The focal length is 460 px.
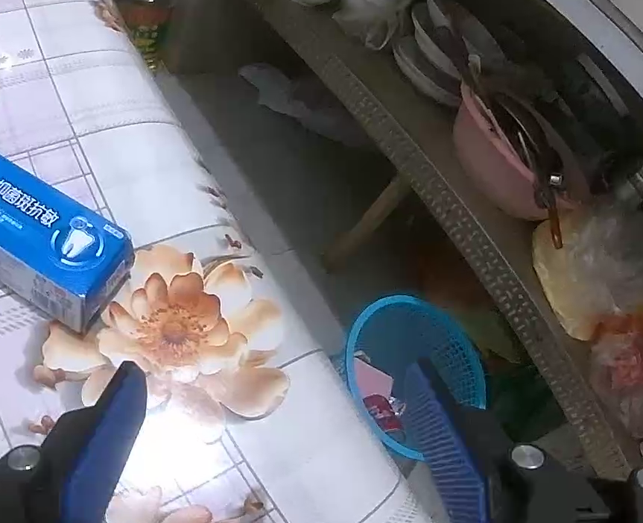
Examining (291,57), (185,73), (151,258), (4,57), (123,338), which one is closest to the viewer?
(123,338)

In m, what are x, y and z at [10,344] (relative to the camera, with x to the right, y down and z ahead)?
(-0.151, 0.042, 0.183)

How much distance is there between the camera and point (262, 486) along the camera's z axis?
0.672 ft

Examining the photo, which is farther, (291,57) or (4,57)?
(291,57)

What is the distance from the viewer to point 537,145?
2.046 ft

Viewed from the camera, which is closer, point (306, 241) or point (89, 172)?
point (89, 172)

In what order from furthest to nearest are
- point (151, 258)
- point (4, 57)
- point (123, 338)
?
point (4, 57), point (151, 258), point (123, 338)

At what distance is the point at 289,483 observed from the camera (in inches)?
8.31

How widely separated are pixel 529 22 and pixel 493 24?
0.09 meters

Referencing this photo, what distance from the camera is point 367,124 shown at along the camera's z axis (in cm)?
71.6

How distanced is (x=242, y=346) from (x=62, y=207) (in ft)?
0.39

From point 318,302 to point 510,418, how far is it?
0.50 m

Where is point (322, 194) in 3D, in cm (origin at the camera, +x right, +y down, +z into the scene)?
(0.4, -15.6, 105.7)

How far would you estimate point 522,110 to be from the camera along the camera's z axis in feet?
2.14

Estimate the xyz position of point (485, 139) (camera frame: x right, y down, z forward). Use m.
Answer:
(0.236, -0.172, 0.608)

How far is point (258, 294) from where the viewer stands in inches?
10.49

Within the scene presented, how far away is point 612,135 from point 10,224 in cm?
94.3

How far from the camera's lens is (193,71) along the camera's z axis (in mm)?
1086

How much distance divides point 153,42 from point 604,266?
1.00 meters

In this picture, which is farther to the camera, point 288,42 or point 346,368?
point 288,42

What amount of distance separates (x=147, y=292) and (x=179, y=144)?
0.411ft

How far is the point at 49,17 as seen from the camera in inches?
12.53

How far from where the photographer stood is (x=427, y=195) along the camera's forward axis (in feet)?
2.21
